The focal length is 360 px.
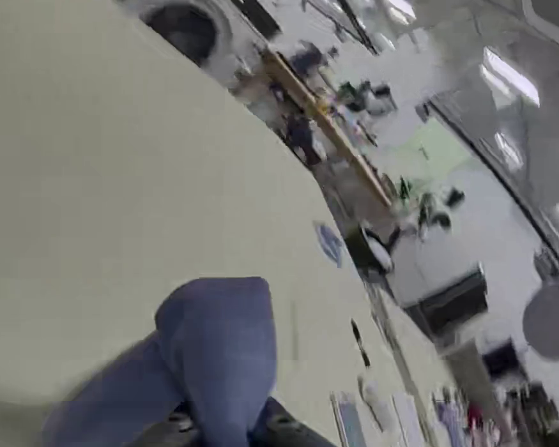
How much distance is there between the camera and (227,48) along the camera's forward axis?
1.494 metres

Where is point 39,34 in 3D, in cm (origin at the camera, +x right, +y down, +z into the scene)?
(-34.1, -28.9, 41.1)

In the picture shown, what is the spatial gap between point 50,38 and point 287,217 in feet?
2.096

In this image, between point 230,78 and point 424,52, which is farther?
point 424,52

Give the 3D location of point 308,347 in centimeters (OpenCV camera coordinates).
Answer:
(5.4, 21.1, 59.9)

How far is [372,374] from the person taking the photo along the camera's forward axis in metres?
0.789

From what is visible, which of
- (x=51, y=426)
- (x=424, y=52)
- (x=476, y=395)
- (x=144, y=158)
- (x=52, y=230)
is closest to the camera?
(x=51, y=426)

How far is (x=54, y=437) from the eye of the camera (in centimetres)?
18.2

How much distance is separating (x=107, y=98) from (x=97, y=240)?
27.2 centimetres

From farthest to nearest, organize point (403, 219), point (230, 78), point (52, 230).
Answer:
point (403, 219) → point (230, 78) → point (52, 230)

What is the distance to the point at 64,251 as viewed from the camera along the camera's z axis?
0.922 ft

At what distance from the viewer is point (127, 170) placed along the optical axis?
43.3 cm

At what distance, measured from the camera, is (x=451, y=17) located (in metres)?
6.084

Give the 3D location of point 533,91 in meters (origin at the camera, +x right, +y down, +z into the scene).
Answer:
(3.734, -1.900, 4.302)

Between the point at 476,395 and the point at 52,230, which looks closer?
the point at 52,230

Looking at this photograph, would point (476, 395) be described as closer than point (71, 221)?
No

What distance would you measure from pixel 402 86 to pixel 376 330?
689.6 cm

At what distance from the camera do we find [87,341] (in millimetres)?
254

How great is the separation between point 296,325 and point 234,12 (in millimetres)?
1325

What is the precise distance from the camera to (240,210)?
67.0cm

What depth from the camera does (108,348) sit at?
26.9 centimetres

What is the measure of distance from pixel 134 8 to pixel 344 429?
156.9 centimetres

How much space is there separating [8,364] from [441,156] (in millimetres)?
5979
